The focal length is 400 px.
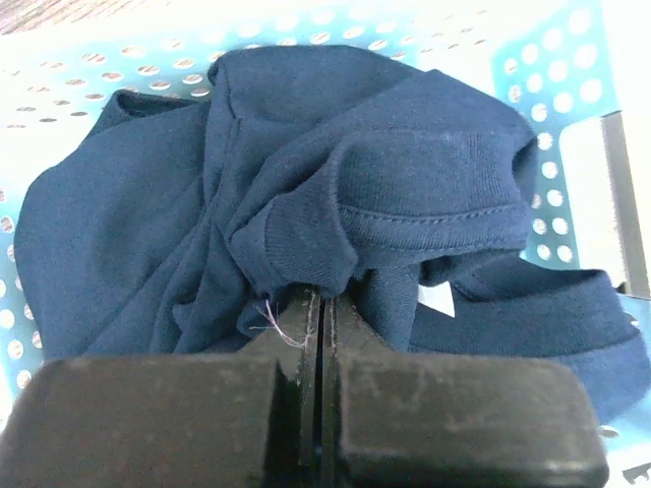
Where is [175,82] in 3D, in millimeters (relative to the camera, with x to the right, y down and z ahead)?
(-68, -74, 179)

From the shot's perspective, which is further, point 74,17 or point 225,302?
point 74,17

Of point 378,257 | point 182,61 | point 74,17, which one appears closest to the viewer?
point 378,257

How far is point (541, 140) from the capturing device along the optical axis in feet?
0.65

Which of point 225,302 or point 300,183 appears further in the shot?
point 225,302

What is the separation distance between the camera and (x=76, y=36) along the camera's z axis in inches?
5.38

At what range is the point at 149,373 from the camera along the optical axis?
0.03 metres

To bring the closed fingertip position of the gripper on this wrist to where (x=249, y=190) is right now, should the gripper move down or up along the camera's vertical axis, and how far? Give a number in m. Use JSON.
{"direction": "up", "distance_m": 0.035}

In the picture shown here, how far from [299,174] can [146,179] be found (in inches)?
3.42

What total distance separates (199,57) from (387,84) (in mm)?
80

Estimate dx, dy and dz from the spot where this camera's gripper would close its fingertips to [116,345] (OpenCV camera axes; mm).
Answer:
(-83, 23, 12)

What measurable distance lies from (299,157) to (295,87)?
5.9 cm

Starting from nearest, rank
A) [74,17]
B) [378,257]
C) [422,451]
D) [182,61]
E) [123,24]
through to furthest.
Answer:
[422,451] < [378,257] < [123,24] < [182,61] < [74,17]

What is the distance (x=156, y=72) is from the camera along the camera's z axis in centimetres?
16.8

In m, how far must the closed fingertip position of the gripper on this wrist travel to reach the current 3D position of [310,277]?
0.04

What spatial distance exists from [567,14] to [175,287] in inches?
7.92

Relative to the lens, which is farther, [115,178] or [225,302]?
[115,178]

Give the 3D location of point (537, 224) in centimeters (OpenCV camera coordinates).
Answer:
(11.5, -1.2, 21.4)

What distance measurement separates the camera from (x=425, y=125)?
118 mm

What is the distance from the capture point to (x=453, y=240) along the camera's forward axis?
0.10m

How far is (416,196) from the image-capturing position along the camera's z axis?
0.335ft

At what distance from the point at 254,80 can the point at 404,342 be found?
118 millimetres

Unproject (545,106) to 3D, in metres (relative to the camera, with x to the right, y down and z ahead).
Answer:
(0.108, -0.068, 0.193)

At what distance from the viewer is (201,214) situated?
167 millimetres

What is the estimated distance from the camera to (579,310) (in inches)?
5.19

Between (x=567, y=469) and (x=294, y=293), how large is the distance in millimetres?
93

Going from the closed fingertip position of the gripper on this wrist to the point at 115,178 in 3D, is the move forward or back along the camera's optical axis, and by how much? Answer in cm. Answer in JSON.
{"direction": "forward", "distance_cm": 1.9}
